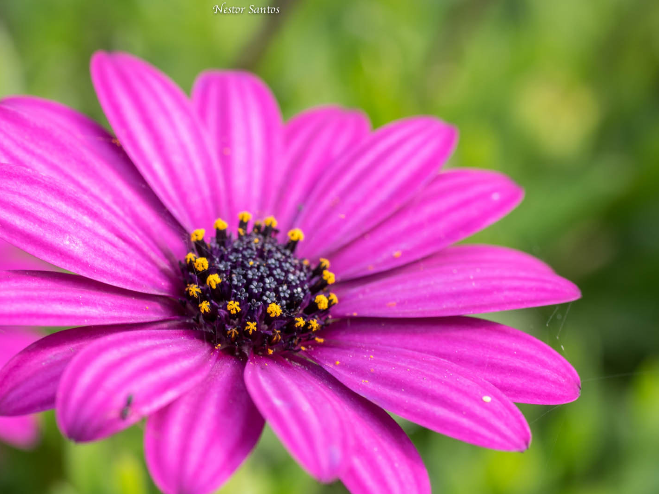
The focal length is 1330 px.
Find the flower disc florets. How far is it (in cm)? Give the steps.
Location: (255, 289)
Endpoints: (184, 257), (327, 321)
Apparent size = sqrt((327 - 184)^2 + (321 - 257)^2) = 157 px
True size: about 1.5 cm
Distance from the camera = focal length * true size / apparent size = 1330 * 1.5 / 157 = 12.7 cm
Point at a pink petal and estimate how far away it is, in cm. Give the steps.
Location: (473, 352)
Endpoints: (328, 326), (579, 380)
Apparent size = sqrt((579 - 328)^2 + (380 - 326)^2) = 257 px
True size: about 2.2 cm
Distance from the camera = focal length * true size / apparent size = 1330 * 2.2 / 257 = 11.4 cm
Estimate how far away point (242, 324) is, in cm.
12.4
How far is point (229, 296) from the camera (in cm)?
12.7
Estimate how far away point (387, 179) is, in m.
0.13
